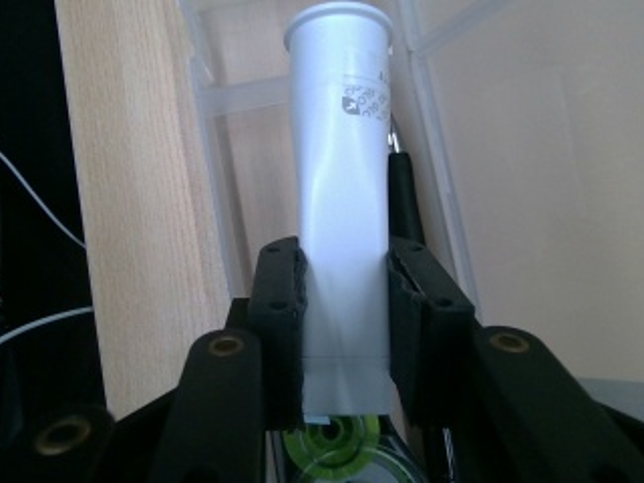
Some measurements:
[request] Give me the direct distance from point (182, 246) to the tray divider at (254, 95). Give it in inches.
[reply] 2.4 in
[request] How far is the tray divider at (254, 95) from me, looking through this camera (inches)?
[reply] 6.2 in
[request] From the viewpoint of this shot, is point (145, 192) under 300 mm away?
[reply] yep
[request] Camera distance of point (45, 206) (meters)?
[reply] 0.226 m
